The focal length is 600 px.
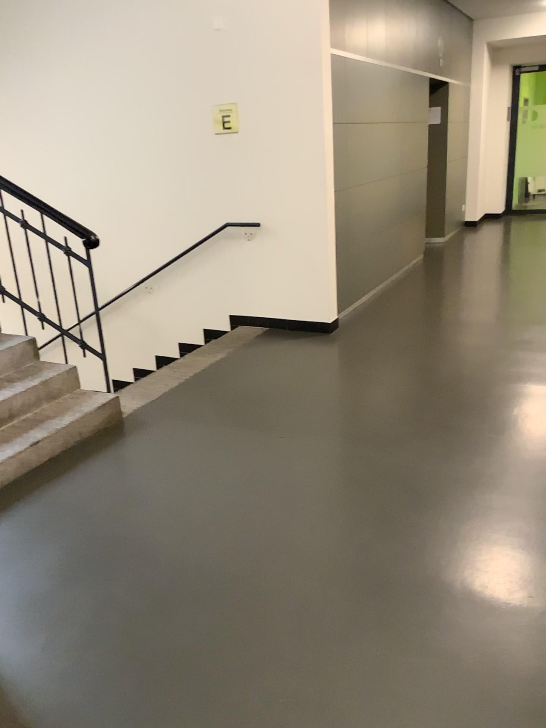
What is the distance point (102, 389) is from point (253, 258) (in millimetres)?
1855

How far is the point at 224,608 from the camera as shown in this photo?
2.03 metres

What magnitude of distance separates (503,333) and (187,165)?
9.34 feet

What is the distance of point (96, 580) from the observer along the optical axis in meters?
2.20

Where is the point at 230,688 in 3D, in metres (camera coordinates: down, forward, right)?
(0.95, 1.73, -0.12)

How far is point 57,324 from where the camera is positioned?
3.64 m

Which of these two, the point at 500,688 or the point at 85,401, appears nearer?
the point at 500,688

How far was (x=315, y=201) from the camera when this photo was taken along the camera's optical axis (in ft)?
15.3

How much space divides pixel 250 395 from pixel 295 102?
2.24m

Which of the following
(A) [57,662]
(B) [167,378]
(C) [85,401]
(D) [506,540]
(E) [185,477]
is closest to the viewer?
(A) [57,662]

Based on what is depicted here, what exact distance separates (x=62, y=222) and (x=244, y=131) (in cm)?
193

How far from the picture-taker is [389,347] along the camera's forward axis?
4480mm

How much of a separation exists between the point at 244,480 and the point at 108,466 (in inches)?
28.2

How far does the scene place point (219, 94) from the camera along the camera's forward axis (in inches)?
185

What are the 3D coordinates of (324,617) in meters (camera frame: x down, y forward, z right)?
(0.85, 1.97, 0.17)

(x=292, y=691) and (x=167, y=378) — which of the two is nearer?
(x=292, y=691)

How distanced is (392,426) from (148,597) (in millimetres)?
1658

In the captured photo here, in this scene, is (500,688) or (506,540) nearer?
(500,688)

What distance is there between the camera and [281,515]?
2.54 m

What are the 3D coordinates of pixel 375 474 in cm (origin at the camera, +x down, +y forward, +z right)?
(55, 281, 48)

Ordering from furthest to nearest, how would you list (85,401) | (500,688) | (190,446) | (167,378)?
(167,378)
(85,401)
(190,446)
(500,688)

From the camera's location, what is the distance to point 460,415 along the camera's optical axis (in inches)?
131

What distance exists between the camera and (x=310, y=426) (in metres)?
3.32
